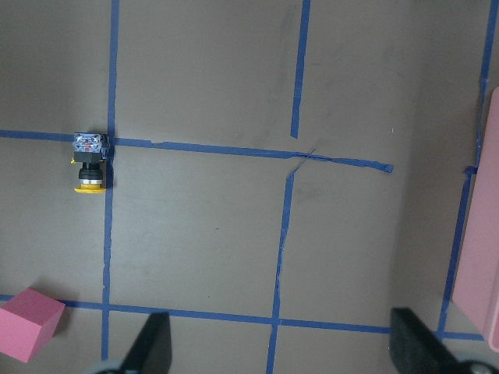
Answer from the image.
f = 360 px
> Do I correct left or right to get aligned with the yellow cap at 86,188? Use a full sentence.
From the hand's current position, the yellow cap at 86,188 is to the left.
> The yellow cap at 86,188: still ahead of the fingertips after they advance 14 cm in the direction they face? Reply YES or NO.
YES.
